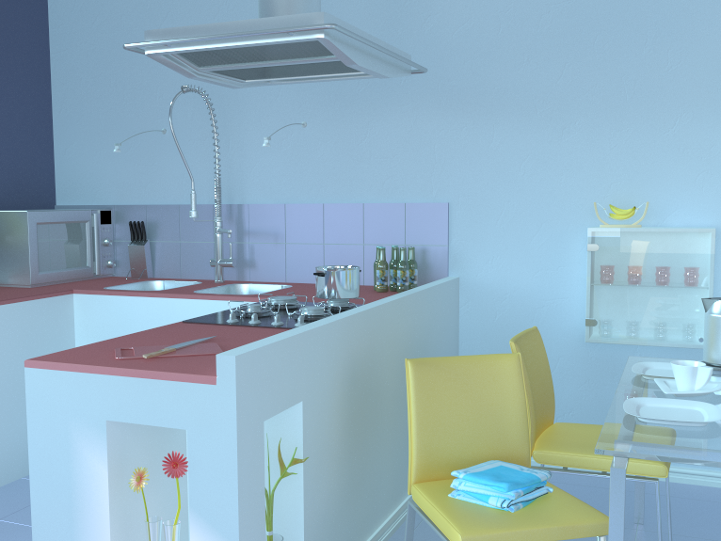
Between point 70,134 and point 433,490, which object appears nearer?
point 433,490

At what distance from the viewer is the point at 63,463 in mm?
2013

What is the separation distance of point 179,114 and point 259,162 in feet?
1.65

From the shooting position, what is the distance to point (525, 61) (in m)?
3.48

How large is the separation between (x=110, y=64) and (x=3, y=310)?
153 cm

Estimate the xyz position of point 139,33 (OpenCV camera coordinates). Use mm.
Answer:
(-1099, -1181, 4130)

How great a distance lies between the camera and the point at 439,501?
2103 mm

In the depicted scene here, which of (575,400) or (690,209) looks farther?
(575,400)

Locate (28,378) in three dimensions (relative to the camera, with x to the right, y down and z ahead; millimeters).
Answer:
(-823, 268, 2030)

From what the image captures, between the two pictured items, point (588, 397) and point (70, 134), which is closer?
point (588, 397)

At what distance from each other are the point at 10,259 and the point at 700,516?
10.0 ft

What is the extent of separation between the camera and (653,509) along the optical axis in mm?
3094

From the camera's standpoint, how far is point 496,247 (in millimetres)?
3582

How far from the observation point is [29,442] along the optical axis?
2.05m

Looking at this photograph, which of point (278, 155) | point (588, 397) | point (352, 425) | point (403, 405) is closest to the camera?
point (352, 425)

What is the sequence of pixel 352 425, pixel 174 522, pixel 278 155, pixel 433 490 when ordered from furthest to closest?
pixel 278 155 → pixel 352 425 → pixel 433 490 → pixel 174 522

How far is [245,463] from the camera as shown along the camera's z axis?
6.13ft

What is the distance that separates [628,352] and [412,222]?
1.04 m

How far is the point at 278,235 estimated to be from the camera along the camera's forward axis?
12.9 ft

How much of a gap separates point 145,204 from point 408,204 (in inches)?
55.0

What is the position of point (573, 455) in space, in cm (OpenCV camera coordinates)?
(64, 56, 252)

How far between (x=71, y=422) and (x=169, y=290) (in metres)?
1.66

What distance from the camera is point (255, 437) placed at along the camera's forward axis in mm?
1912
